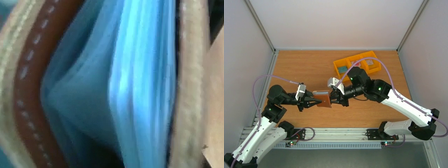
1. how far away is the pale blue sleeves at x=141, y=70 from the camera in this shot
Report lengths in m. Return JSON.
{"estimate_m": 0.059}
2. ok so point x=177, y=8 and point x=1, y=8, which one is further away from the camera in this shot
Return JSON.
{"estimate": "point x=1, y=8"}
3. Checking: how far is point x=14, y=146 from my camera right now (m)? Return JSON.
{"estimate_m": 0.064}
